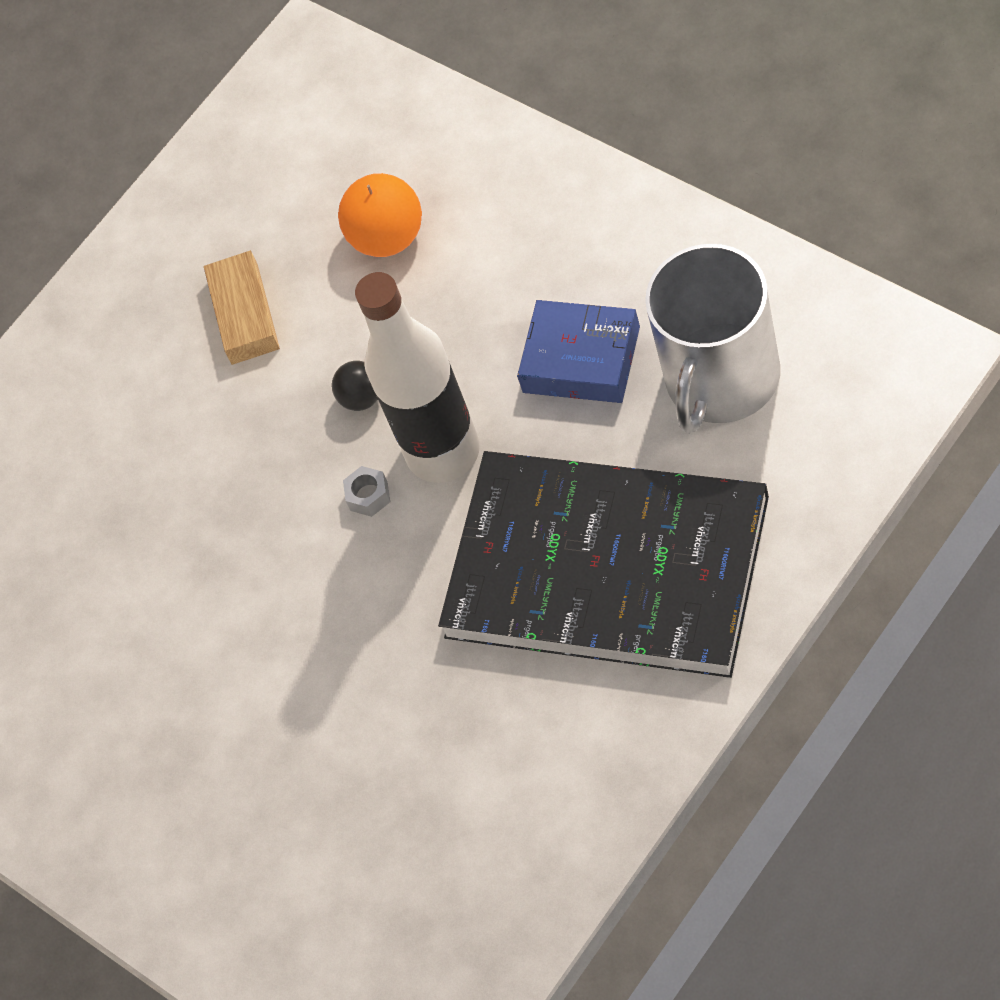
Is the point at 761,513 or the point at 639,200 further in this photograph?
the point at 639,200

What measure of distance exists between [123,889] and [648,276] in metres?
0.631

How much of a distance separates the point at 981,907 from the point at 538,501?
0.444 meters

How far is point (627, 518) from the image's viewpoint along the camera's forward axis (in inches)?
75.94

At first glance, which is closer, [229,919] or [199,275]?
[229,919]

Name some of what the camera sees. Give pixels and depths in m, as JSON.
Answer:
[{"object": "book", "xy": [606, 563], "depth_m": 1.914}, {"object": "bottle", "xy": [415, 385], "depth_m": 1.877}]

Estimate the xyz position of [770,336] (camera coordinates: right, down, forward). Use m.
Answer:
(0.202, -0.122, 1.926)

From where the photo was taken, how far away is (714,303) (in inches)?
78.33

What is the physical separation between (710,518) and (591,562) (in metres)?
0.094

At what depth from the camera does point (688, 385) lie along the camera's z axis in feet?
6.207

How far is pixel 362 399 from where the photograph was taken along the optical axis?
79.39 inches

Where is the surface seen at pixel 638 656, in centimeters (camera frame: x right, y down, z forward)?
(10.1, 11.5, 188.4)

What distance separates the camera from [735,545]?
190.1cm

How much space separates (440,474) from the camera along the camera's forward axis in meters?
1.988

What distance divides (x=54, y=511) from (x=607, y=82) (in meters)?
1.361

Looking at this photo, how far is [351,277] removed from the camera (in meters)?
2.107

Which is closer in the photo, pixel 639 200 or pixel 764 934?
pixel 764 934

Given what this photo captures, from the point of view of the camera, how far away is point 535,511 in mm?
1946
